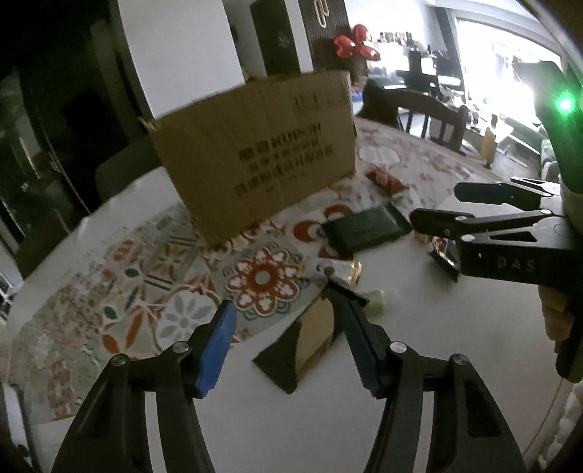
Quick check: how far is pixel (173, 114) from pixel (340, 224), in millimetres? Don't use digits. one hundred ninety-one millimetres
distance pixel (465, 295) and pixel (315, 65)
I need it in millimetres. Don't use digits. two thousand seven hundred six millimetres
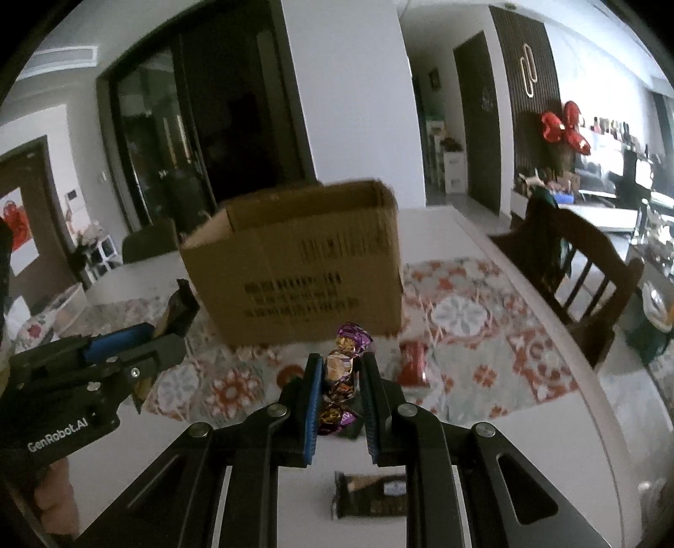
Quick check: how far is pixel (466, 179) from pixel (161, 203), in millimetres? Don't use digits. three thousand four hundred ninety-nine millimetres
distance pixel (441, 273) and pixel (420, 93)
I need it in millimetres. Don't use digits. four thousand three hundred twenty-three millimetres
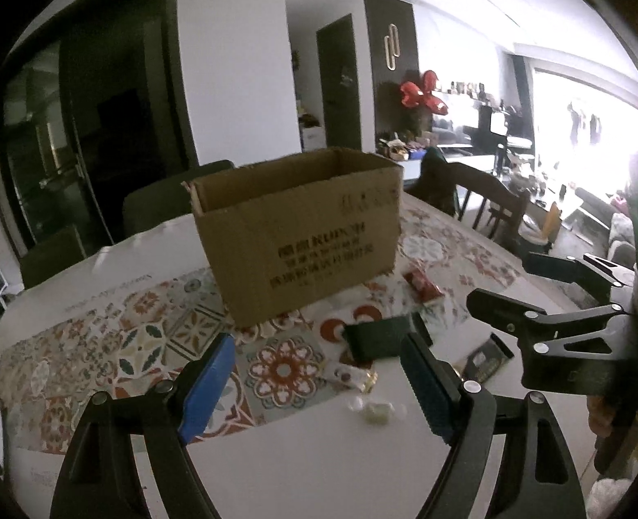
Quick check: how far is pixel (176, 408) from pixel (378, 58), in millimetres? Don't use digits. two thousand eight hundred fifty-one millimetres
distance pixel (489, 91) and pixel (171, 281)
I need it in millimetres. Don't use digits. four thousand three hundred twenty-four millimetres
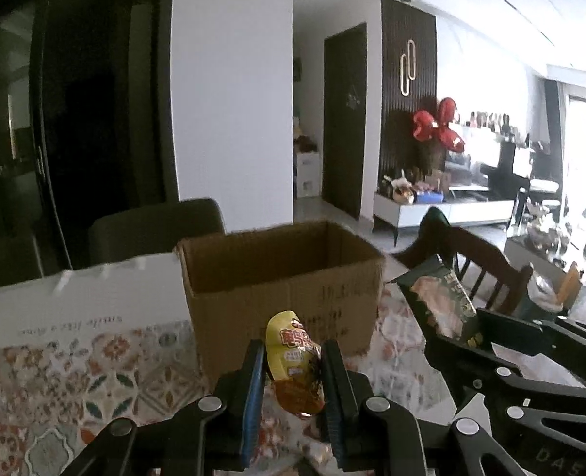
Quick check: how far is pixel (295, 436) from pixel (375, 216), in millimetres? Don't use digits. two thousand six hundred nine millimetres
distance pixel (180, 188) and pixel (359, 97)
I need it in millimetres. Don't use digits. two thousand two hundred three millimetres
